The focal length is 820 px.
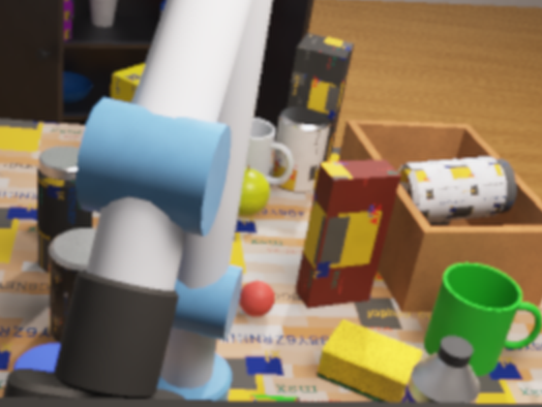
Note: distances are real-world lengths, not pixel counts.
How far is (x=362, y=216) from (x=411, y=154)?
32.9 cm

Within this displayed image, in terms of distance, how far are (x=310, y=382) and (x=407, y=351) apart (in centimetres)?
11.0

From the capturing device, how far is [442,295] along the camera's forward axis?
913 millimetres

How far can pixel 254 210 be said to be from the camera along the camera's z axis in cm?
113.0

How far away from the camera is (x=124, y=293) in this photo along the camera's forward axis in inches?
18.54

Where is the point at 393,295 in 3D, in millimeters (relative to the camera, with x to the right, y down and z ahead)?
(156, 117, 1033)

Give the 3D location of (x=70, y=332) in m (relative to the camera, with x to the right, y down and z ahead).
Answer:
(-0.115, 0.075, 0.479)

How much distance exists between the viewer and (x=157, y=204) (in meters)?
0.478

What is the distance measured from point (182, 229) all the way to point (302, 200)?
0.732 meters

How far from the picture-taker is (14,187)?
1135mm

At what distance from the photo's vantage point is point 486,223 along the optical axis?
117.4 cm

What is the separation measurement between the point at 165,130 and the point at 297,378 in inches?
18.51

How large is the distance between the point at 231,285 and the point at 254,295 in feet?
0.661

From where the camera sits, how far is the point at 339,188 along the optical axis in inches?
35.80

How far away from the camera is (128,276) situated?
47.6 centimetres

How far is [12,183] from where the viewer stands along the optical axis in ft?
3.750

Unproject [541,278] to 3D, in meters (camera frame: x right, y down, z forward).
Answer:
(0.347, 0.096, 1.036)
